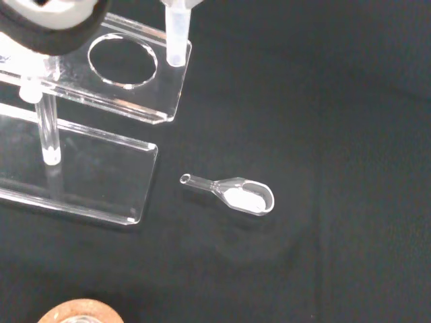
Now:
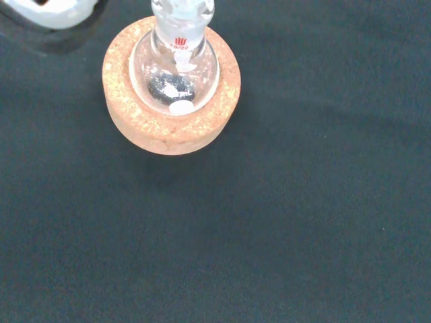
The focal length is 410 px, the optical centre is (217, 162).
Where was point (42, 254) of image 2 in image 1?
out of view
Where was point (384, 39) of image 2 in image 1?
[251, 294]
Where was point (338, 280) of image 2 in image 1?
out of view
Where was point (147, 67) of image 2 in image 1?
out of view
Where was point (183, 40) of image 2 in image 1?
out of view
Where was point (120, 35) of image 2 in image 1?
[42, 320]
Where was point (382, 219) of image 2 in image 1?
out of view
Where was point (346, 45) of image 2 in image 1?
[221, 300]
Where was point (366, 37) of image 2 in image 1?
[237, 293]
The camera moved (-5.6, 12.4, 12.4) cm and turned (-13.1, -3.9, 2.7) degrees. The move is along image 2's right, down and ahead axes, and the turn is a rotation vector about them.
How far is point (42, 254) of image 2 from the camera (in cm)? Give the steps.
Same point in image 1: out of view, so can't triangulate
Estimated depth: about 22.1 cm
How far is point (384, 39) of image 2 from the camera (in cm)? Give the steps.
Same point in image 1: (251, 294)
Lens distortion: small
With the camera's turn undone = (251, 294) rotated by (13.1, 3.9, -2.7) degrees = (281, 194)
Disparity in y = 194 - 39 = 155 px
Pixels from centre = 194 - 162 = 32 px
Depth = (focal length * move down - pixels from centre * move ahead) / disparity = (410 * 12.4 - 32 * 12.4) / 155 = (5084 - 396.8) / 155 = 4687.2 / 155 = 30.2 cm
